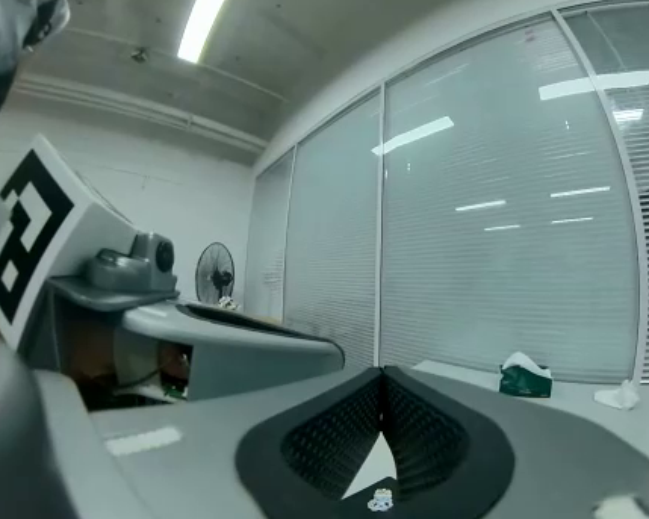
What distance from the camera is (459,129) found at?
0.818 meters

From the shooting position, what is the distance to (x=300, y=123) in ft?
6.879

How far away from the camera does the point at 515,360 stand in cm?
48.3

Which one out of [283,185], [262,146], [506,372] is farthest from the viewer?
[262,146]

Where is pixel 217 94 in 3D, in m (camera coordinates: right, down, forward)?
(-1.526, -2.124, 2.634)

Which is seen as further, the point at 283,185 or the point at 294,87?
the point at 294,87

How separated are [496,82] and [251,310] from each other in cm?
286.3

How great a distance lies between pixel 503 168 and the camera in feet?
2.170

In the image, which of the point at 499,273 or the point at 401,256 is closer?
the point at 499,273

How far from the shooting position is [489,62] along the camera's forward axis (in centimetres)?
67.9

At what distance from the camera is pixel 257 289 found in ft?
8.165

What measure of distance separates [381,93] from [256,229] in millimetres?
1973

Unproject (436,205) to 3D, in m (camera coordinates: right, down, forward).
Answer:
(0.481, -0.243, 0.899)

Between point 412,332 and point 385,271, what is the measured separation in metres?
0.328

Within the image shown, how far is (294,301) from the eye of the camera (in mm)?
1835

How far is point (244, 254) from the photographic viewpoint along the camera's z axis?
115.30 inches

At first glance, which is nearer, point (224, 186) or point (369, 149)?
point (369, 149)

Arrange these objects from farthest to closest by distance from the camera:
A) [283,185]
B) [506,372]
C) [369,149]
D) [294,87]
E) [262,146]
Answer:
[262,146]
[294,87]
[283,185]
[369,149]
[506,372]

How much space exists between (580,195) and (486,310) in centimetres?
53.5

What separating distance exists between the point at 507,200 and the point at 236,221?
2.895 metres

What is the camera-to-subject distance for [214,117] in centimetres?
263.5

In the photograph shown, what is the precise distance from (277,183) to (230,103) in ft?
5.155

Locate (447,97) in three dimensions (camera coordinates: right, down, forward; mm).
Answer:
(561, -814, 870)
